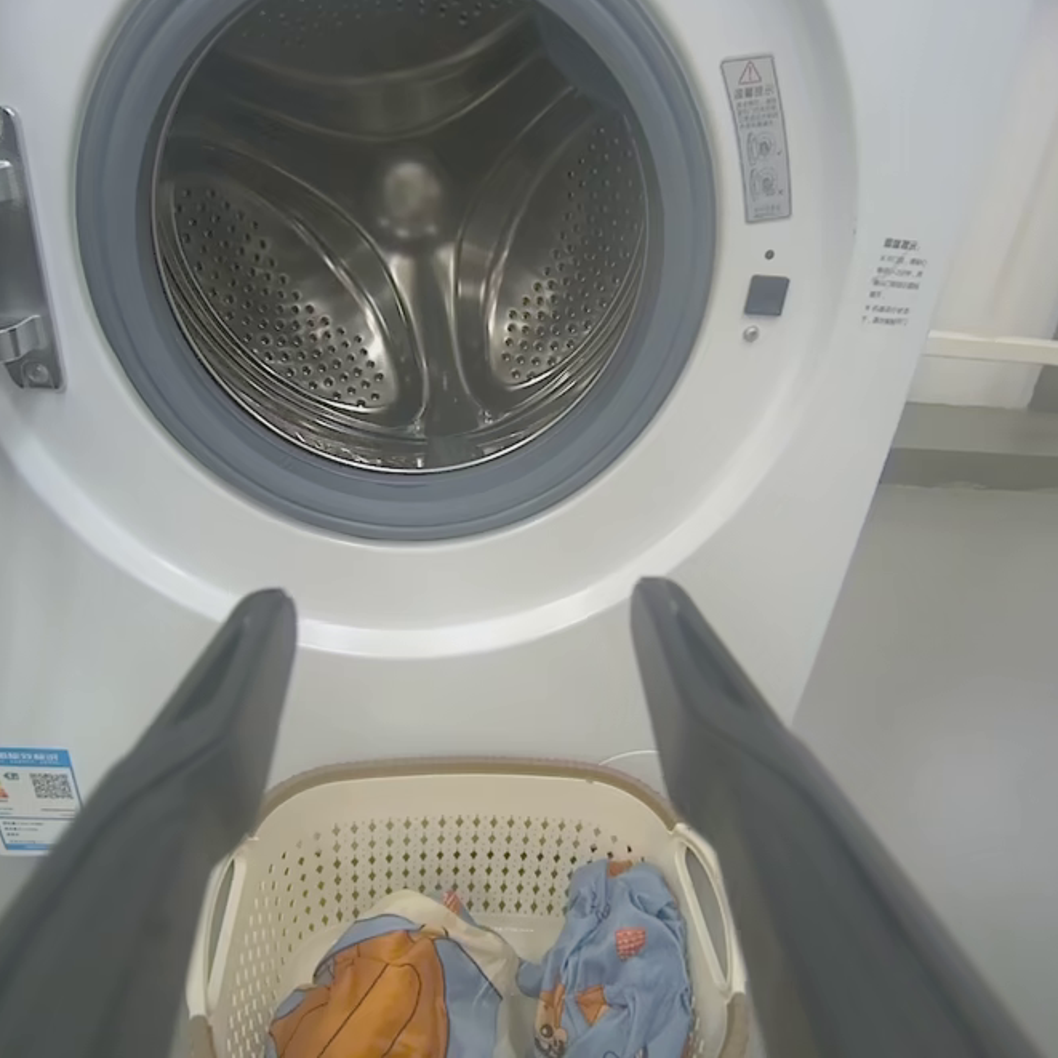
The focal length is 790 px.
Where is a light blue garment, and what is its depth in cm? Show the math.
Position in the image: (617, 903)
Edge pixels: (545, 959), (684, 959)
Size in pixels = 684 - 545 = 139 px
Physical size ≈ 8.5 cm
Distance = focal length · physical size / size in pixels = 790 · 8.5 / 139 = 48.3 cm
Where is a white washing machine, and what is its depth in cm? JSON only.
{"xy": [104, 263], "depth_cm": 41.0}
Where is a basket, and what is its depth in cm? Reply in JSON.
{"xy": [474, 828], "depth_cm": 57.5}
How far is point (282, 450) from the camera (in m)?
0.495
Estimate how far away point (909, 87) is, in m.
0.386
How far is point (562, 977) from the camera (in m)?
0.484
